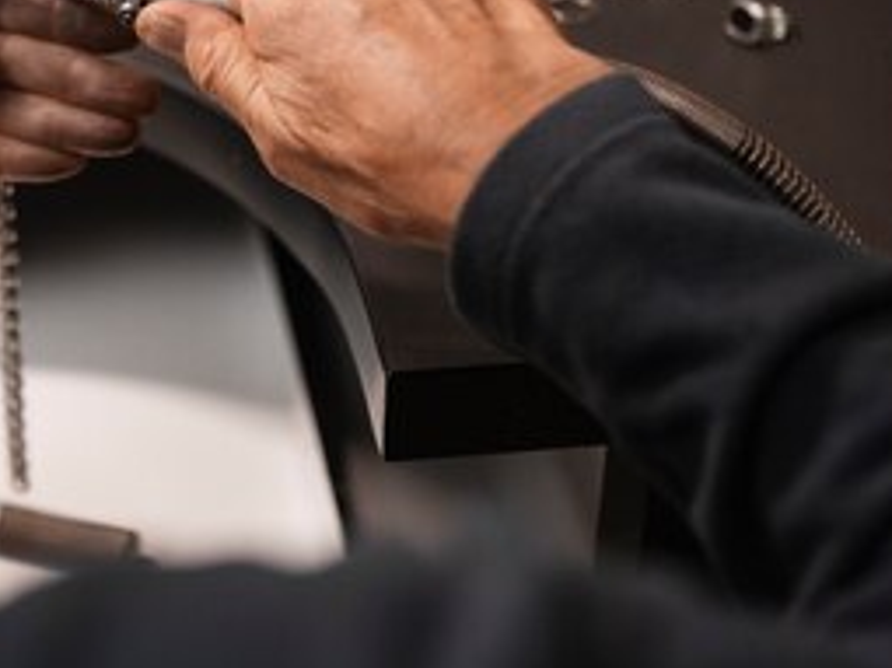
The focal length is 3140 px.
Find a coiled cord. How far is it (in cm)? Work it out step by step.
Pixel: (750, 152)
Opposite edges: (627, 64), (858, 239)
Size in pixels = sqrt((858 - 627)^2 + (239 - 64)^2) = 290 px
Physical size ≈ 6.5 cm
Distance from the camera = focal length * physical size / size in pixels = 3140 * 6.5 / 290 = 70.4 cm
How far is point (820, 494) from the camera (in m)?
0.575
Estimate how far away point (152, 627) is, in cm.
48.9
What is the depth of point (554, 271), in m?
0.608
